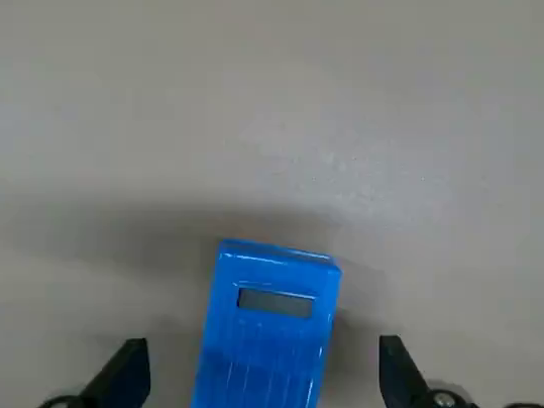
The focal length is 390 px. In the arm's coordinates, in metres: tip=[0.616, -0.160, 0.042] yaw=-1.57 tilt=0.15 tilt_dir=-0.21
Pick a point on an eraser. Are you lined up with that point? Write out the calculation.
Eraser: pixel (265, 338)
Where the gripper would land: (267, 337)
Offset right in the picture ~ -0.001 m
Offset up in the picture ~ -0.001 m
Picture right, in the arm's axes = (cos(yaw), sin(yaw)) = (cos(-1.57), sin(-1.57)) = (0.001, -1.000)
Picture up, in the arm's axes = (-sin(yaw), cos(yaw)) = (1.000, 0.001)
Move = offset right * picture right + offset up * picture up = -0.001 * (0.001, -1.000) + (-0.001) * (1.000, 0.001) = (-0.001, 0.001) m
Goal = tip + move = (0.616, -0.160) + (-0.001, 0.001) = (0.615, -0.159) m
Length of the move = sqrt((-0.001)**2 + 0.001**2) = 0.001 m
Lined up (within 0.02 m)? 0.001 < 0.02, so yes
